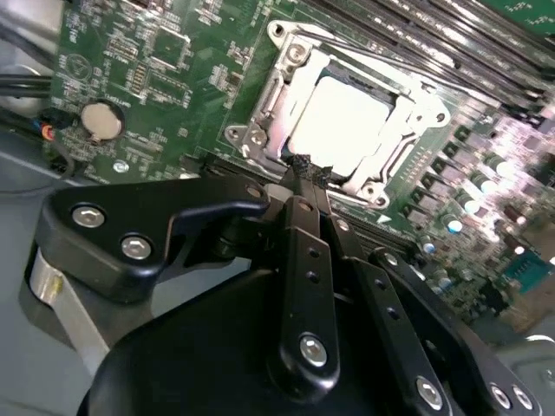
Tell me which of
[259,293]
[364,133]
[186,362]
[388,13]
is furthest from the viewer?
[364,133]

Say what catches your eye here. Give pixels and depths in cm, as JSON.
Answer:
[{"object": "cpu cover", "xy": [408, 113], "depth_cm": 17.2}]

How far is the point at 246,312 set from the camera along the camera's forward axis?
0.242 ft

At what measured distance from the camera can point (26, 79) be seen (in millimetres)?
186

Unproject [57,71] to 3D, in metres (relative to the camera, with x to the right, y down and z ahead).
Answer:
(-0.112, -0.069, 0.174)

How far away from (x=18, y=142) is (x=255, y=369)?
0.215 meters

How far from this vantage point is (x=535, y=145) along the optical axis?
18.4 centimetres

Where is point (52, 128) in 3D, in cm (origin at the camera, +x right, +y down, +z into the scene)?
(-11.3, -3.9, 17.2)

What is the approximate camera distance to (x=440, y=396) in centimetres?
6.5

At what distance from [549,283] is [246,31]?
0.226 metres

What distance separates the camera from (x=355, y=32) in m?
0.159

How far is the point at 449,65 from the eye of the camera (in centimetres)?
16.5

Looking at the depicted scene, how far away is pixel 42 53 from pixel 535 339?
1.064 ft

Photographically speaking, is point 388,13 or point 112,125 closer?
point 388,13

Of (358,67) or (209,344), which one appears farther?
(358,67)

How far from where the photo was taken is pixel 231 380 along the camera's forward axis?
5.9 cm

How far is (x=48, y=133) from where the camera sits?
0.170 meters

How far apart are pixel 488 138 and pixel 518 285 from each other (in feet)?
0.346
